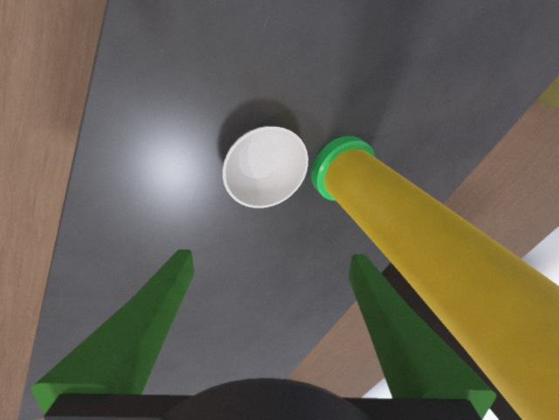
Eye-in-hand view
the bowl @ (265, 166) depth from viewpoint: 12.6 in
the spot at pixel (497, 33) camera distance: 13.2 in
depth of the spot at pixel (4, 335): 51.3 in
depth separation the spot at pixel (67, 194) to the spot at pixel (11, 248): 32.0 in
